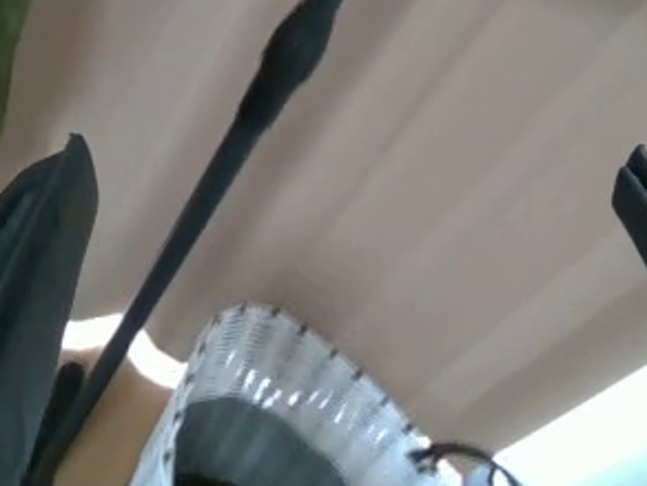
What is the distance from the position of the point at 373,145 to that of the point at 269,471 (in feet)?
1.31

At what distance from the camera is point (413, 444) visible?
726 millimetres

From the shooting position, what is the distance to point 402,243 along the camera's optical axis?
935 mm

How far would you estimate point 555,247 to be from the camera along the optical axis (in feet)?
3.00

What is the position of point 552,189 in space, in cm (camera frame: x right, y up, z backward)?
(26.6, 6.3, -84.7)

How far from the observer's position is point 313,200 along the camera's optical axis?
0.88 m

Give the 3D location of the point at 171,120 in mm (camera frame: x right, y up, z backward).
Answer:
(-167, 135, -790)

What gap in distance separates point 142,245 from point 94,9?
35.2 centimetres

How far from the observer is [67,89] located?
760 mm

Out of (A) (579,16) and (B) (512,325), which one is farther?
(B) (512,325)

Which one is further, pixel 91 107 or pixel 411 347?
pixel 411 347

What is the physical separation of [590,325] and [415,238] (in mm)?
291

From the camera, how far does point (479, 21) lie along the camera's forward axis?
694 millimetres

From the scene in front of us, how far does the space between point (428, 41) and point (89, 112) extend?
0.38m

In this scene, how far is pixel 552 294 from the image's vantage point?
0.97 m

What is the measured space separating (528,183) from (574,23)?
20.8cm

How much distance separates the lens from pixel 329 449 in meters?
0.79

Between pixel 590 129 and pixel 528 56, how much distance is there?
121 mm

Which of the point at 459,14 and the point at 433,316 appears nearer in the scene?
the point at 459,14

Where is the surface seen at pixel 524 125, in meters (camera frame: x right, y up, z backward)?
(0.217, 0.128, -0.786)

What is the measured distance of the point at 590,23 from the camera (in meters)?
0.69
